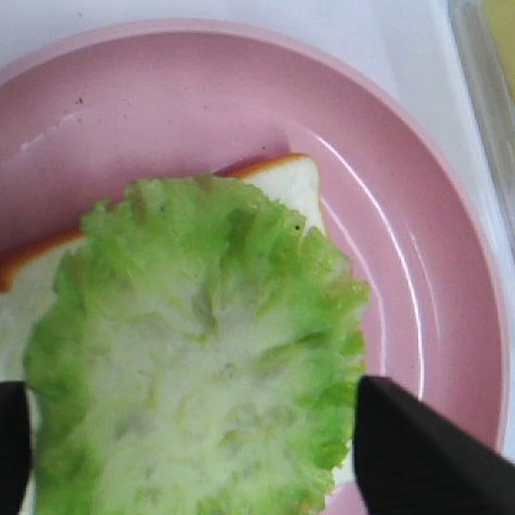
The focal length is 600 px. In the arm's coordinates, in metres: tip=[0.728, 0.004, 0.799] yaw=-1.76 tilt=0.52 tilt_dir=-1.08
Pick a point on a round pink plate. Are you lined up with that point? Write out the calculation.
Round pink plate: at (112, 106)
Where the gripper would land: (126, 379)
Gap right in the image: about 0.002 m
Gap up in the image: about 0.074 m
Image right, in the arm's axes = (cos(yaw), sin(yaw)) = (cos(-1.76), sin(-1.76)) = (-0.188, -0.982)
Image up, in the arm's axes = (-sin(yaw), cos(yaw)) = (0.982, -0.188)
Move = gap right * image right + gap up * image up = 0.002 * (-0.188, -0.982) + 0.074 * (0.982, -0.188) = (0.072, -0.016) m
Target = tip + move = (0.728, 0.004) + (0.072, -0.016) = (0.800, -0.012) m
Length of the move = sqrt(0.072^2 + (-0.016)^2) = 0.074 m
Lined up (within 0.02 m)? 0.074 >= 0.02, so no
